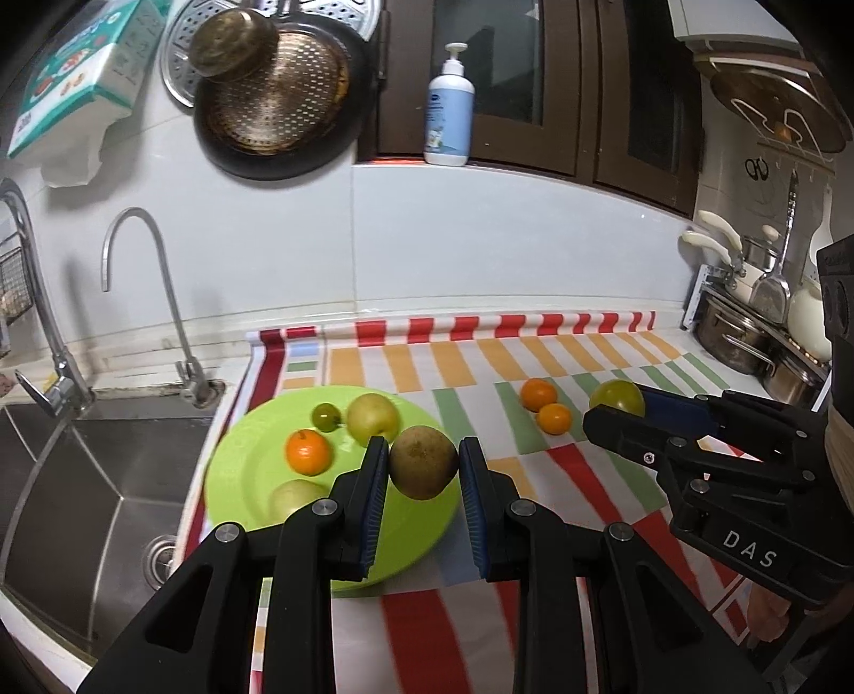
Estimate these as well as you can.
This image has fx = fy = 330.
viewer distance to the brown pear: 10.9 cm
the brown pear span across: 2.6 cm
